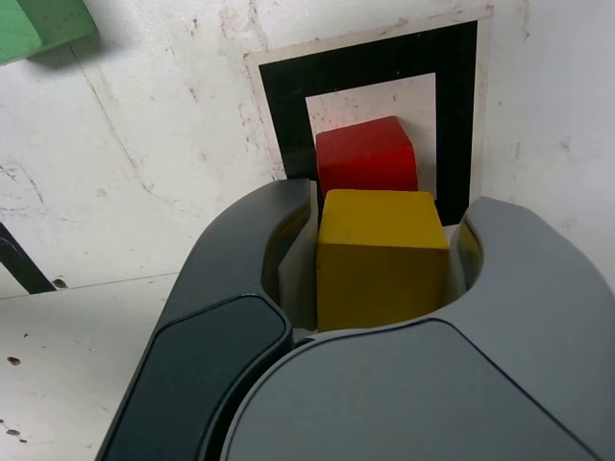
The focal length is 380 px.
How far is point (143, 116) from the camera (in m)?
0.185
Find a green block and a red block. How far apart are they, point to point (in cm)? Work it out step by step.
Green block: pixel (35, 26), depth ≈ 13.2 cm
Red block: pixel (368, 156), depth ≈ 15.2 cm
Gap in the image plane ≈ 12.9 cm
Depth gap = 15.2 − 13.2 = 2.0 cm
Total distance = √(gap in the image plane² + depth gap²) = √(12.9² + 2.0²) = 13.1 cm
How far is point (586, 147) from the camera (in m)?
0.197
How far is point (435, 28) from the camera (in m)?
0.164
